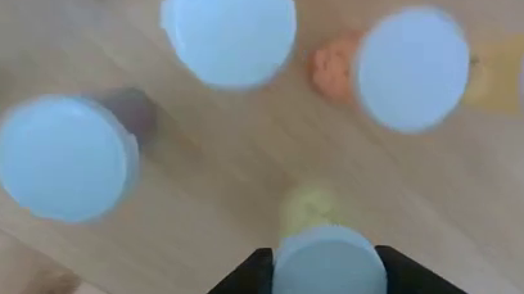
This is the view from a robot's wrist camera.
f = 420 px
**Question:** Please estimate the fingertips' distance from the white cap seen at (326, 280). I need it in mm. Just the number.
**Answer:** 20

